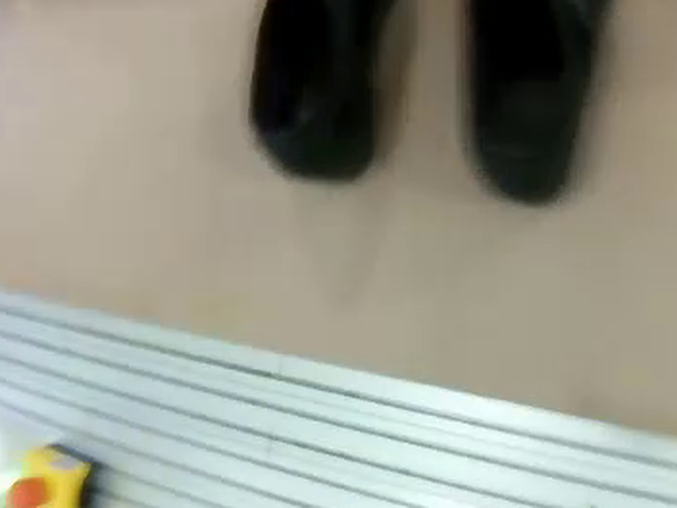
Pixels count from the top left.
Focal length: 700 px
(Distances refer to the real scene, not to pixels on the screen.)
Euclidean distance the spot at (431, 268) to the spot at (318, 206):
9.6 centimeters
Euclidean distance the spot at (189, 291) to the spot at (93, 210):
12.6 centimeters
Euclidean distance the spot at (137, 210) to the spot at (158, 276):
6.0 centimeters
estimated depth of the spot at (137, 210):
56.9 centimeters
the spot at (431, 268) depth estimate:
47.1 centimeters
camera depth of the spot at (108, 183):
58.2 centimeters
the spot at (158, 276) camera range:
55.7 centimeters
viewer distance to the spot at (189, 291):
54.5 centimeters
